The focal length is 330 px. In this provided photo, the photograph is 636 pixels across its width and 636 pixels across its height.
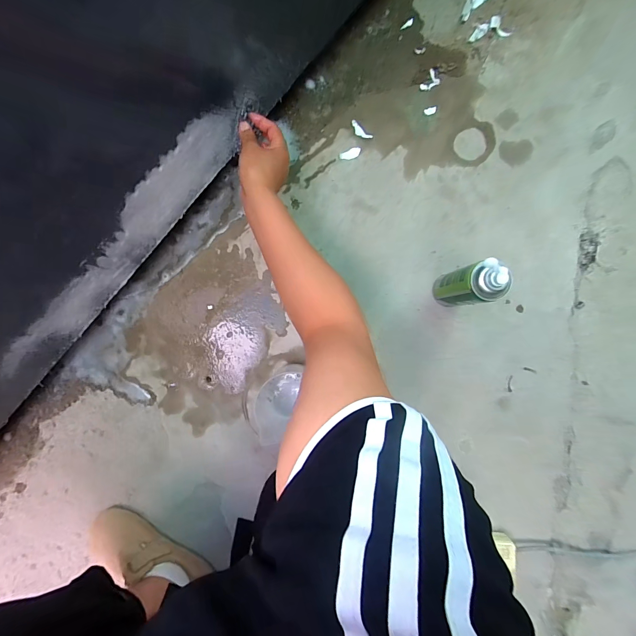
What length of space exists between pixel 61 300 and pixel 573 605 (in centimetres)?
101.9

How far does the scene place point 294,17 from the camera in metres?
0.596

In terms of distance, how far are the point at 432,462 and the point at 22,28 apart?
764 millimetres

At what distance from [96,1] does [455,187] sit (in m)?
0.668

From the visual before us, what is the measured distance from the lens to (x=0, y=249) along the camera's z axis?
0.599 m

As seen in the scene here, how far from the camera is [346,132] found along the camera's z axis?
2.104 feet

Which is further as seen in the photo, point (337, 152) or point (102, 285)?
point (337, 152)

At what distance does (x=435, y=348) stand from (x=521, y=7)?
0.689m

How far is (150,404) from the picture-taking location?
0.626 m

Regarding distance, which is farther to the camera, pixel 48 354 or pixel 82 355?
pixel 82 355

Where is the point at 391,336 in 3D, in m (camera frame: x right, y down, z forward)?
(0.142, 0.036, 0.633)

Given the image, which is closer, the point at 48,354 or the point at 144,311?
the point at 48,354

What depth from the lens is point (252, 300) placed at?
63.6 centimetres

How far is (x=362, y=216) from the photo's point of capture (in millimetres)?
645

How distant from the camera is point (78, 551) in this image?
0.615 metres

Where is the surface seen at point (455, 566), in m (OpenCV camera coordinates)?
(0.059, 0.107, 0.140)

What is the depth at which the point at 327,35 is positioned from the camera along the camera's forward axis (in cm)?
57.6

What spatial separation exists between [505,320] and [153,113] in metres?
0.773

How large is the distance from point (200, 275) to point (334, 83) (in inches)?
18.15

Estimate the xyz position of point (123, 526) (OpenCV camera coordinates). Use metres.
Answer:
(-0.350, 0.375, 0.587)

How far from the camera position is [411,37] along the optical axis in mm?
641
